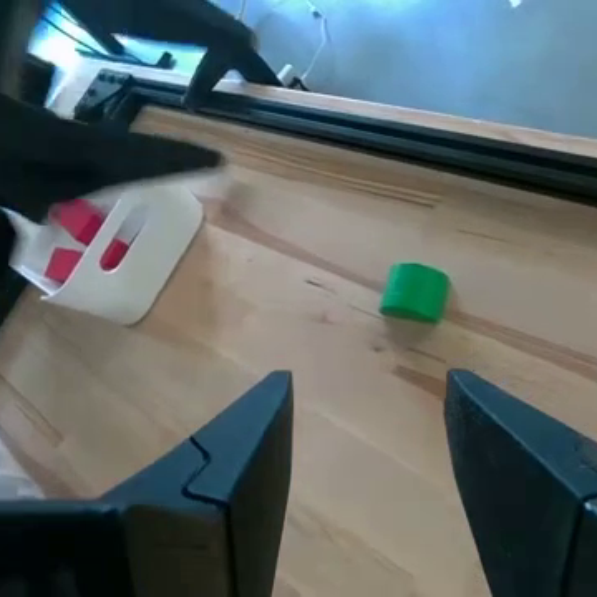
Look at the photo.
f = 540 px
Query: Is it a move to the right to line the TCP up with the small green round block? Yes or no?
Result: yes
Query: Quick one: depth of the small green round block? (Unit: cm)
Result: 32.8 centimeters.
